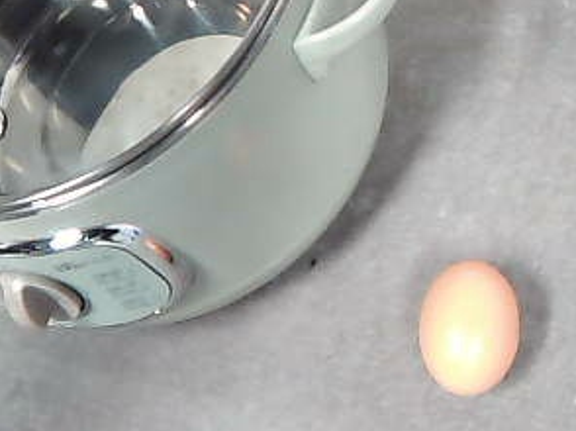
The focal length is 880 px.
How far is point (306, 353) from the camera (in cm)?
42.6
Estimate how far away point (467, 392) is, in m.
0.373
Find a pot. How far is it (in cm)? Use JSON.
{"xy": [118, 112], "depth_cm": 49.0}
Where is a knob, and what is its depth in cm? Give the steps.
Location: (40, 300)
Edges: (2, 300), (83, 300)
Size in pixels = 83 − 2 = 81 px
Actual size ≈ 3.3 cm
Depth = focal length × actual size ÷ size in pixels = 880 × 3.3 ÷ 81 = 35.9 cm
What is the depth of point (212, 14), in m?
0.467
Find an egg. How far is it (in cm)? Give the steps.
Location: (471, 314)
Edges: (471, 261), (471, 394)
Size in pixels = 394 − 261 = 133 px
Actual size ≈ 5.7 cm
Depth = focal length × actual size ÷ size in pixels = 880 × 5.7 ÷ 133 = 37.7 cm
